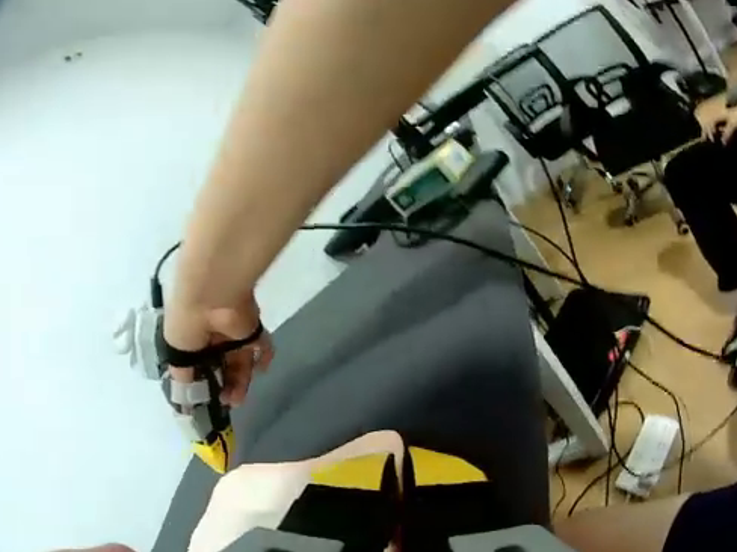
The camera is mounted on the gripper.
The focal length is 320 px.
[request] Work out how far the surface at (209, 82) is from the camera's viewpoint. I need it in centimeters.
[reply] Around 125.0 cm.
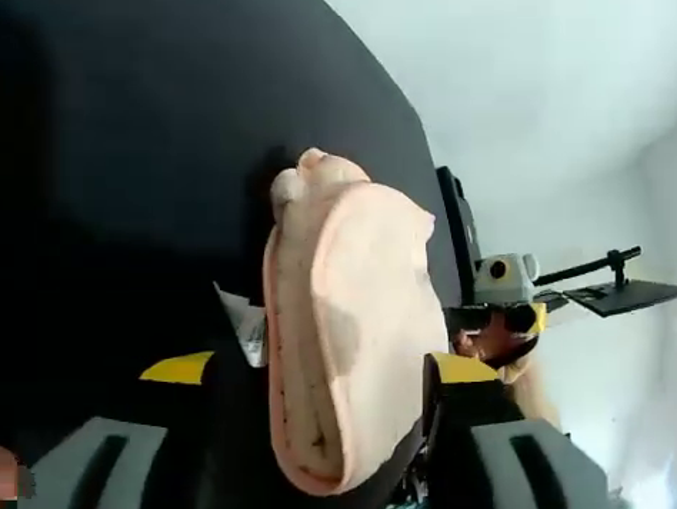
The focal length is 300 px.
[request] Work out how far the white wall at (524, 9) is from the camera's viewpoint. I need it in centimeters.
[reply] Around 38.8 cm.
